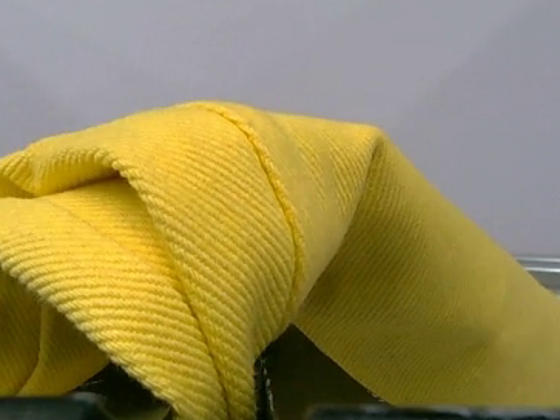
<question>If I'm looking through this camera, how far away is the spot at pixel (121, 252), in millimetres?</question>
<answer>80 mm</answer>
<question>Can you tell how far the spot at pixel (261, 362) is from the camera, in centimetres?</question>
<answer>9.2 cm</answer>
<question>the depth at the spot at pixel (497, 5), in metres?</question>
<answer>0.601 m</answer>
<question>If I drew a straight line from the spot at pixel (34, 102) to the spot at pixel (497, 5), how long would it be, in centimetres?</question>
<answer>54.9 cm</answer>
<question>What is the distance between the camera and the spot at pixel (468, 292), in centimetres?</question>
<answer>15.5 cm</answer>
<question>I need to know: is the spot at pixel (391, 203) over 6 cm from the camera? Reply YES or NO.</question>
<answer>YES</answer>
